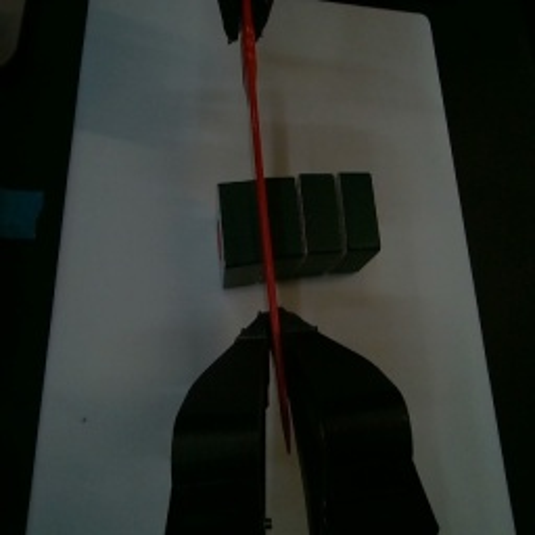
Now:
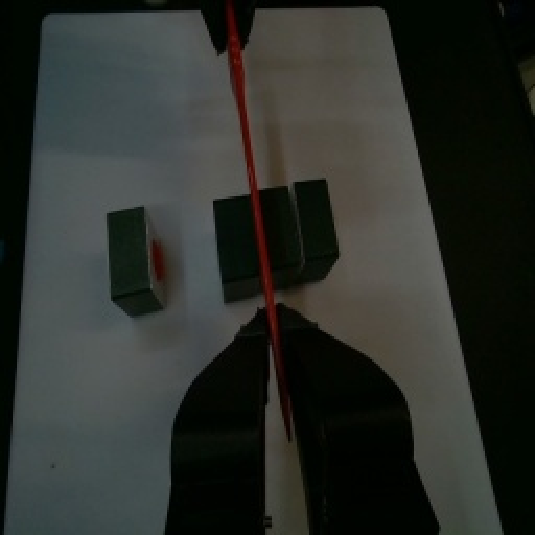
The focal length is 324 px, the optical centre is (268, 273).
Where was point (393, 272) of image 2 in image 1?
[423, 273]
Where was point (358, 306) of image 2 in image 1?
[388, 301]
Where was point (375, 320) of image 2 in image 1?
[403, 317]
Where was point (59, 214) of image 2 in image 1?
[99, 177]
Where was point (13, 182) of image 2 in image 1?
[54, 140]
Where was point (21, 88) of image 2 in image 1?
[65, 46]
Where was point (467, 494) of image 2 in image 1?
[483, 494]
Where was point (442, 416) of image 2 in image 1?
[463, 417]
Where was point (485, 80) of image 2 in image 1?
[521, 95]
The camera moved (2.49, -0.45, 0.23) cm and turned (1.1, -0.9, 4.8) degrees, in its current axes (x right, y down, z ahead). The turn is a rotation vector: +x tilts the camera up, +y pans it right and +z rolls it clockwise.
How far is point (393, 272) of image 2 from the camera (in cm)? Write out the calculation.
Match in image 1: (423, 273)
Lens distortion: small
Corrected for the turn = (423, 273) rotated by (-1.1, 0.9, -4.8) degrees = (429, 266)
Parallax in x = 429 − 393 = 36 px
Pixels from centre = 429 − 268 = 161 px
Depth = (focal length × move right − pixels from centre × move ahead) ÷ parallax = (324 × 2.49 − 161 × 0.23) ÷ 36 = (806.76 − 37.03) ÷ 36 = 769.73 ÷ 36 = 21.4 cm
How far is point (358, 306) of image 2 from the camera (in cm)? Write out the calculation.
Match in image 1: (388, 301)
Lens distortion: small, but non-square pixels can throw off triangulation
Estimated depth ≈ 20.2 cm
